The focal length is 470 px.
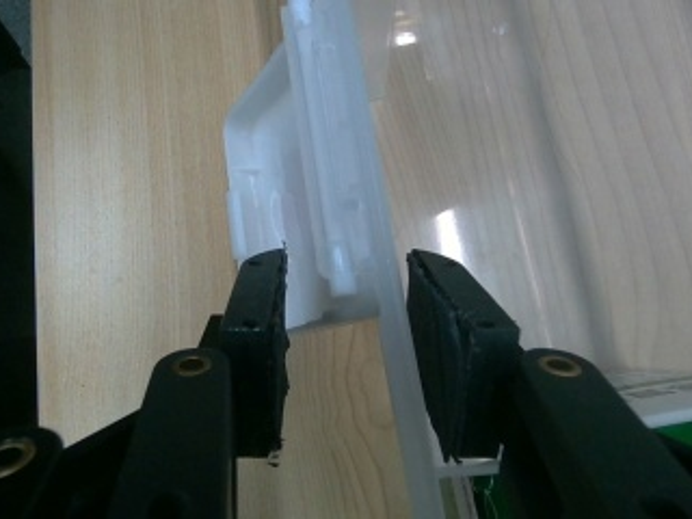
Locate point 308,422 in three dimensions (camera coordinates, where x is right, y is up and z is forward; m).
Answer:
(-0.014, -0.059, 0.170)

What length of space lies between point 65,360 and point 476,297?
0.536 ft

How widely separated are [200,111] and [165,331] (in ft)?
0.30

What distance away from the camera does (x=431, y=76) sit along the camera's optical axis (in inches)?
7.74

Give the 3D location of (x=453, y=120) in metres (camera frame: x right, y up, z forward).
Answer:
(0.043, 0.056, 0.192)

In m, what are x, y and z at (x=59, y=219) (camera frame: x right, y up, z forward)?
(-0.119, 0.017, 0.185)

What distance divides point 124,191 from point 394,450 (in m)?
0.15

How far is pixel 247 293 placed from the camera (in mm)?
85

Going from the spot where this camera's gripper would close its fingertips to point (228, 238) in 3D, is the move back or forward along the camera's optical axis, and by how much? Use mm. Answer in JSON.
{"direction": "forward", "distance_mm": 71}

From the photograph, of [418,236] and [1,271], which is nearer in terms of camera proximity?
[418,236]

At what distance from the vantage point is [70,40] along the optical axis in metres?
0.20

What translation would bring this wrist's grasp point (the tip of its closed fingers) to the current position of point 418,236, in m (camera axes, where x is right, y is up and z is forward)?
(0.028, 0.015, 0.070)

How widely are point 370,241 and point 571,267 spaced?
0.442 ft

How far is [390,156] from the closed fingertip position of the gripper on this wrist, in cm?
9.2

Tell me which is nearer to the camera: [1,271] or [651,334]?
[651,334]

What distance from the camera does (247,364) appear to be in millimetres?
74

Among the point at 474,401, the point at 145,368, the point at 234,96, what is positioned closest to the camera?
the point at 474,401

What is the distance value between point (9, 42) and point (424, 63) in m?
0.39

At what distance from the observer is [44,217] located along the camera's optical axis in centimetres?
18.6

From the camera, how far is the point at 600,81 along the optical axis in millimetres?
195

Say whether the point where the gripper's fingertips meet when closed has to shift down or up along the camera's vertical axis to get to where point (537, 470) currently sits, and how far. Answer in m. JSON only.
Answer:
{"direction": "down", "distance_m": 0.021}

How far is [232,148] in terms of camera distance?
0.12m

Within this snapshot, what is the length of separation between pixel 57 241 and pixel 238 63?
0.350ft

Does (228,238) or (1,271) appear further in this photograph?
(1,271)

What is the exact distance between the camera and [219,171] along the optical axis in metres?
0.19

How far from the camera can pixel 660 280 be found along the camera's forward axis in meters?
0.18

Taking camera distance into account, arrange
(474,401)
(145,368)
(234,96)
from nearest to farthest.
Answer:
(474,401)
(145,368)
(234,96)
